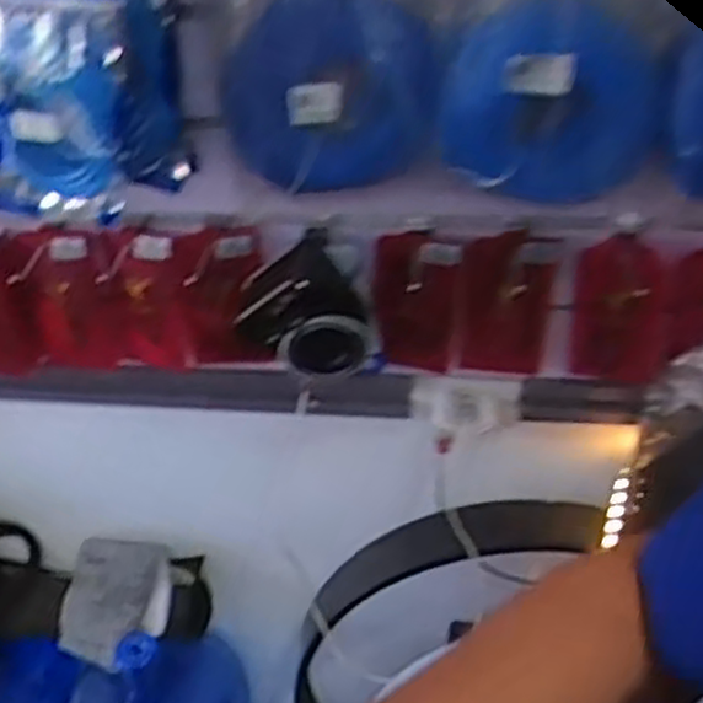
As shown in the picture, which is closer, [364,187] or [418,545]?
[364,187]

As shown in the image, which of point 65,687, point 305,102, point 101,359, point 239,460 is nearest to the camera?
point 305,102

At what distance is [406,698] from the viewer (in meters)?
0.416

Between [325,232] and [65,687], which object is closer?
[325,232]

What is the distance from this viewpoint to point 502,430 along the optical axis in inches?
40.18

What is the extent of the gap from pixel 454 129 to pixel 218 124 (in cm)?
21.1

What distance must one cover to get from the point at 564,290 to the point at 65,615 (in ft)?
2.659

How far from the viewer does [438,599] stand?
1114 mm

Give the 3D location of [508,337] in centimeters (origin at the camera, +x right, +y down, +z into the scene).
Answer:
(15.9, -1.4, 93.8)

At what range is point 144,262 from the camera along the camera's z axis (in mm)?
918

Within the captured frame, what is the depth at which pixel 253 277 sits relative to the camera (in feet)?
3.043

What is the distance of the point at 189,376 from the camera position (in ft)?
3.405

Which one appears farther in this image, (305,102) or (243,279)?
(243,279)

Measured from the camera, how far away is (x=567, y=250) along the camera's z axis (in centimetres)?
86.4

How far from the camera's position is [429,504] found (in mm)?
1135

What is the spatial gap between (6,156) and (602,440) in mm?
680

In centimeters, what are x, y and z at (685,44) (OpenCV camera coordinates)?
(26.7, -24.5, 74.9)

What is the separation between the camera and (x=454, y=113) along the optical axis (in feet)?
2.394

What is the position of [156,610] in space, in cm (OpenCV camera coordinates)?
(-26.4, 35.1, 123.8)

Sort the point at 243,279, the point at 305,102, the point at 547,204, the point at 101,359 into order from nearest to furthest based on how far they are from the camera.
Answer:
the point at 305,102 < the point at 547,204 < the point at 243,279 < the point at 101,359

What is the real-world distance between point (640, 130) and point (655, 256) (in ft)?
0.460

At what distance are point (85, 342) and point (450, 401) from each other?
408 millimetres

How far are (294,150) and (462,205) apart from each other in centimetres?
17.6
